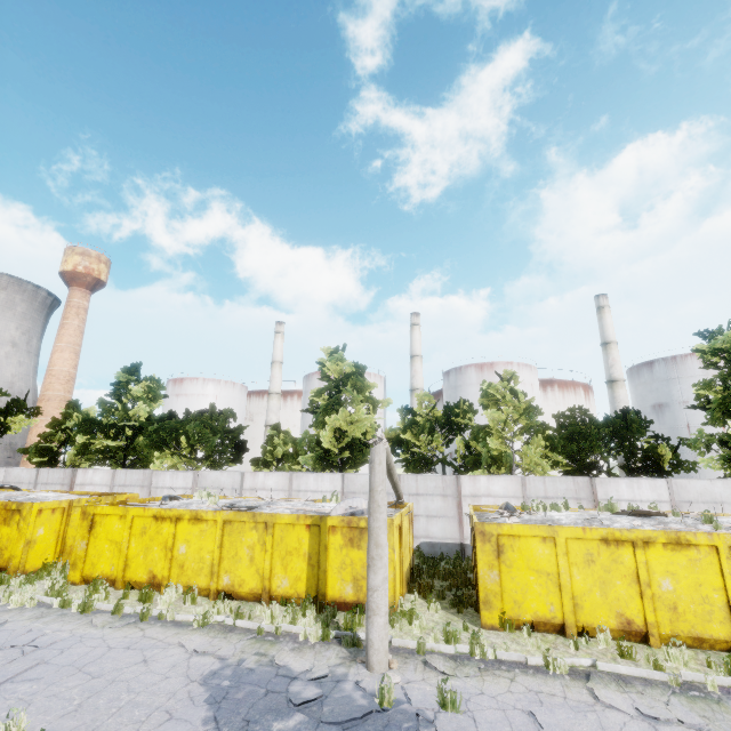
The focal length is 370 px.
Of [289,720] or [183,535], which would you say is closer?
[289,720]

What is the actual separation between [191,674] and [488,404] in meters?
17.6

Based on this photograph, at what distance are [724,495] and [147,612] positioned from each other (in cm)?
2147

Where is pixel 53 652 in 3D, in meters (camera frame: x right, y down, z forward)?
(-7.10, 6.53, 8.30)

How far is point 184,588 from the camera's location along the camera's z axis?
39.2 feet

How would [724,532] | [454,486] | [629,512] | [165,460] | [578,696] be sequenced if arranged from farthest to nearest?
[165,460] → [454,486] → [629,512] → [724,532] → [578,696]

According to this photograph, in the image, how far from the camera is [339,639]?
9.09m

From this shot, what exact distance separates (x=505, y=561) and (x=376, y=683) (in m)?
4.93

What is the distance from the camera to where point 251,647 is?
8.66 m

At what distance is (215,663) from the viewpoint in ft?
26.1

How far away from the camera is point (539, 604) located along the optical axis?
9.59m

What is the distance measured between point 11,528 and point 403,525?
15033 mm

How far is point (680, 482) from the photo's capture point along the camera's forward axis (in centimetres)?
1555

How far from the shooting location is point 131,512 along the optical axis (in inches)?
512

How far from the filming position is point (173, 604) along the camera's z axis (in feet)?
36.6

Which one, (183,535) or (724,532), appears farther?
(183,535)

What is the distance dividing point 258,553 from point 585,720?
897cm

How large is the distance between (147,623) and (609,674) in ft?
36.9

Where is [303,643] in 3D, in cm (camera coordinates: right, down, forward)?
(-151, 673, 884)

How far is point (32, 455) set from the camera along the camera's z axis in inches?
1104

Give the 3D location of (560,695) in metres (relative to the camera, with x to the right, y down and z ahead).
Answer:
(3.71, 6.28, 6.97)

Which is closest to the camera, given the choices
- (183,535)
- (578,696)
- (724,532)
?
(578,696)
